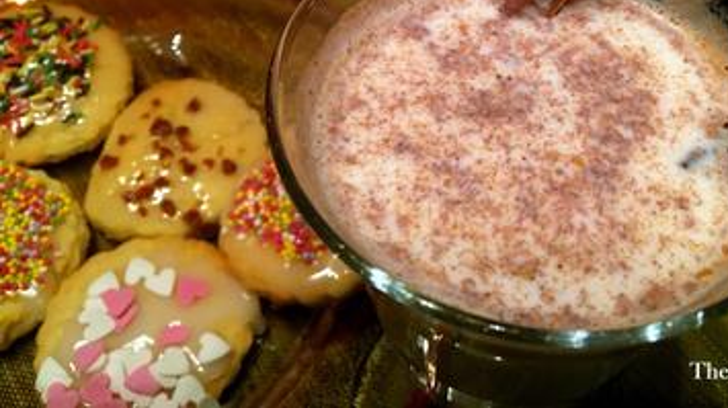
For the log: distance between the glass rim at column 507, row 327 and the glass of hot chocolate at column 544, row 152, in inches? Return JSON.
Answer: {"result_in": 1.6}
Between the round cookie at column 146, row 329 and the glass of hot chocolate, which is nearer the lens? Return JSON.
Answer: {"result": "glass of hot chocolate"}
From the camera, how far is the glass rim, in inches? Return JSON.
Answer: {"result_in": 9.0}
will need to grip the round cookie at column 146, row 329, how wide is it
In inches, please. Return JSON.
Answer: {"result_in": 1.8}
